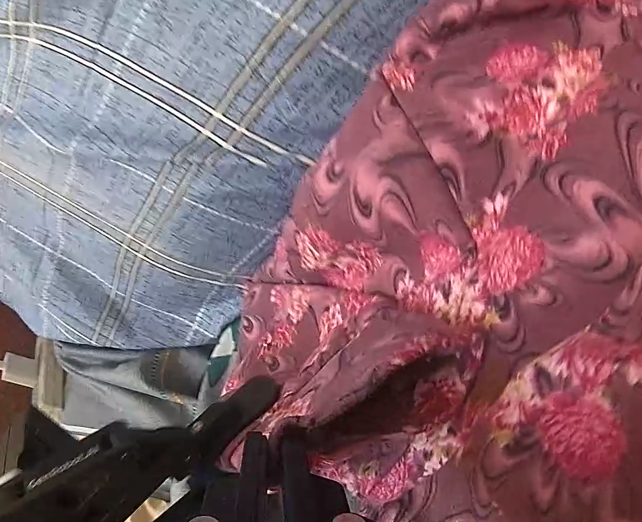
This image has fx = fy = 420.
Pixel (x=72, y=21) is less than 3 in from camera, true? No.
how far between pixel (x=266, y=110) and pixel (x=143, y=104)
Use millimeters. 75 mm.
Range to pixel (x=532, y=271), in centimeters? 13.2 cm.
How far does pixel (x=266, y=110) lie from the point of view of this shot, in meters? 0.200 m.
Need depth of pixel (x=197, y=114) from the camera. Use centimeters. 21.0 cm.
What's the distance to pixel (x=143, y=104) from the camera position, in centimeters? 21.2 cm.
